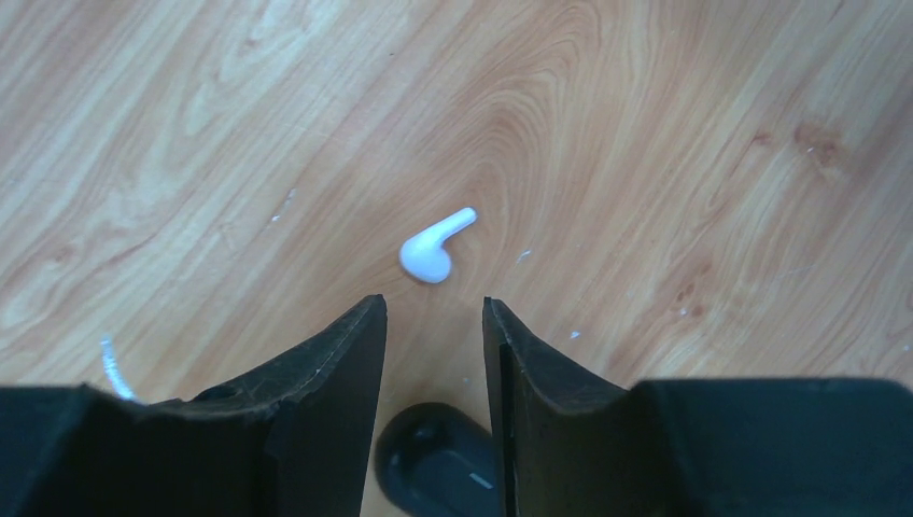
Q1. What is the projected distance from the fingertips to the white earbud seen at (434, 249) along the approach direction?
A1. The white earbud seen at (434, 249) is 2.6 cm ahead.

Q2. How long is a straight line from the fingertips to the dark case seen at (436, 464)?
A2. 5.2 cm.

